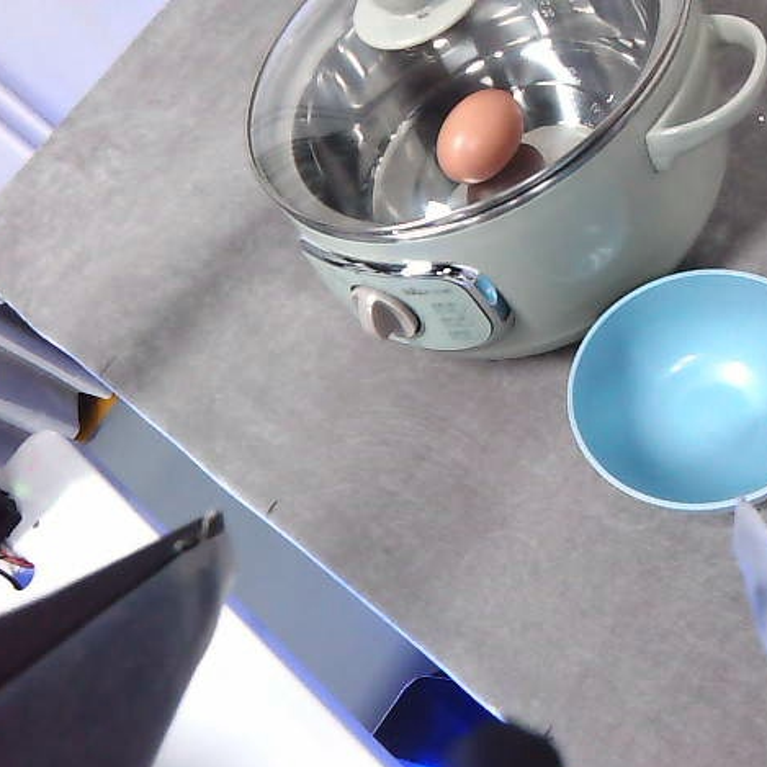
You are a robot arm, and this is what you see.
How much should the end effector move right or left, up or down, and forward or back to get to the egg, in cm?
Left: 0.4 centimetres, then up: 5.6 centimetres, then forward: 32.9 centimetres.
